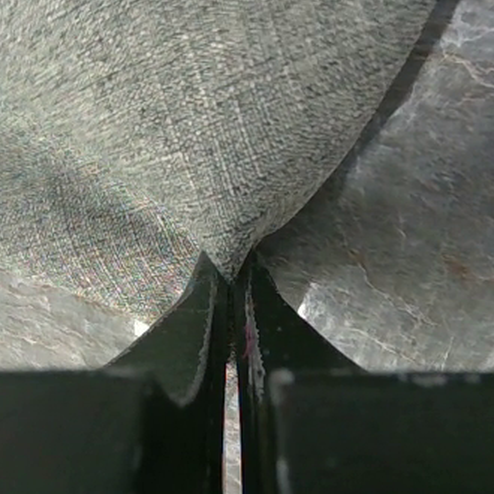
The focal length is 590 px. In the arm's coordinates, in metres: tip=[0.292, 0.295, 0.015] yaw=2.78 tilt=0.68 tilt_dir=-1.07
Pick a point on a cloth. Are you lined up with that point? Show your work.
Cloth: pixel (101, 41)
Going straight down, the gripper lands at: (240, 258)
Gap right in the picture ≈ -0.034 m
Gap up in the picture ≈ 0.053 m
Picture right, in the arm's axes = (cos(yaw), sin(yaw)) = (cos(2.78), sin(2.78)) = (-0.935, 0.354)
Picture up, in the arm's axes = (-sin(yaw), cos(yaw)) = (-0.354, -0.935)
Move = gap right × picture right + gap up × picture up = -0.034 × (-0.935, 0.354) + 0.053 × (-0.354, -0.935) = (0.013, -0.062) m
New position = tip + move = (0.292, 0.295) + (0.013, -0.062) = (0.305, 0.233) m
Length of the move = √(0.013² + (-0.062)²) = 0.063 m
Lined up (within 0.02 m)? 0.063 ≥ 0.02, so no
